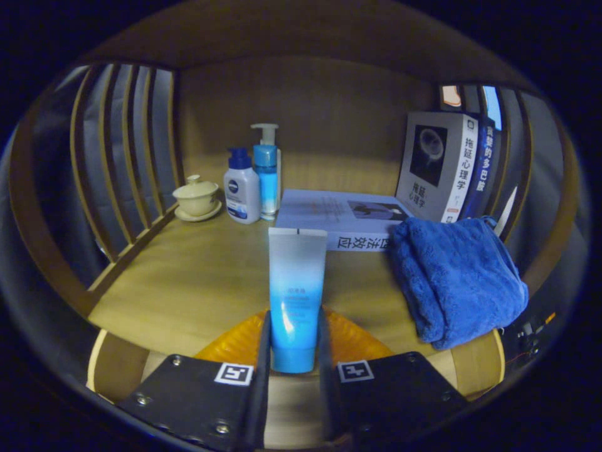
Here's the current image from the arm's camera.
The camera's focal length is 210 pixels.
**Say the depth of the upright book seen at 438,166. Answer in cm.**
approximately 23.8 cm

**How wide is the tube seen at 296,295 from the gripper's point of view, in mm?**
approximately 34 mm

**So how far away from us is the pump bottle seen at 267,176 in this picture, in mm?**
approximately 306 mm

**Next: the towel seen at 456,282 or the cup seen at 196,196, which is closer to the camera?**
the towel

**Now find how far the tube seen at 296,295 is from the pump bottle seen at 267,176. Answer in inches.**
approximately 9.4 in

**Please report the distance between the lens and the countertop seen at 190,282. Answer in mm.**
approximately 212 mm

